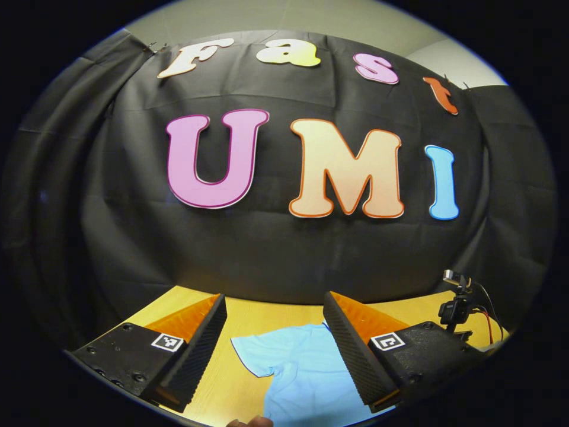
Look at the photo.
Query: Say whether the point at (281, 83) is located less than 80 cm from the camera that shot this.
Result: yes
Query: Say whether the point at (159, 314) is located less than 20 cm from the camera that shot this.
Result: no
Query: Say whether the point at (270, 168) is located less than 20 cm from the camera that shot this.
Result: no
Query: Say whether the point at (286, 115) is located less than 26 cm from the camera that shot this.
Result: no
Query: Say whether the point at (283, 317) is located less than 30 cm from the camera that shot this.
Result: no
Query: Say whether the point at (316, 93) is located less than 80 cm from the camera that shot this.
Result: yes
